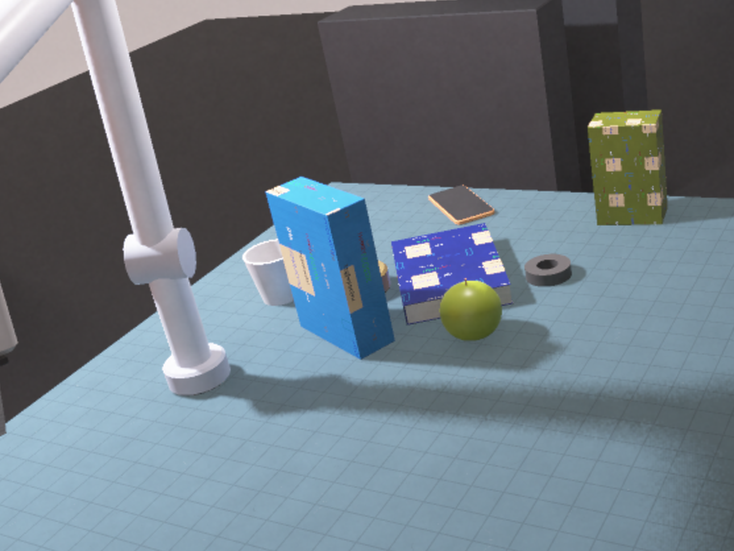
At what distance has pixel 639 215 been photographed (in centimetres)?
153.3

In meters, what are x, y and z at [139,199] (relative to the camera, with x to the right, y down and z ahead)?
(-0.282, -0.094, 1.250)

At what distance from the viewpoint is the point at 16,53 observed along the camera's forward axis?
0.945 metres

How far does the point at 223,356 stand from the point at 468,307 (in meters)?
0.341

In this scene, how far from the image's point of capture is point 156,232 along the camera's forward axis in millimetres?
1264

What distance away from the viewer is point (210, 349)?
1362 mm

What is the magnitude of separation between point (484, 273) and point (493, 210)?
28.3 cm

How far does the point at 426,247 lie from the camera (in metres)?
1.547

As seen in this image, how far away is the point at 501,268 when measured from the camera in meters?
1.432

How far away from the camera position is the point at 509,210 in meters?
1.690

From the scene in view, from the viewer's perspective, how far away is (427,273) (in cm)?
146.4

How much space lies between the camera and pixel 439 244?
1.546 meters

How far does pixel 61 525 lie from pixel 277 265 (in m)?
0.507

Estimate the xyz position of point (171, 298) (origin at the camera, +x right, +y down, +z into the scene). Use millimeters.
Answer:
(-251, 30, 1299)

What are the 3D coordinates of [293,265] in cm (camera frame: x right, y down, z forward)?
(-10.3, -1.4, 139.4)
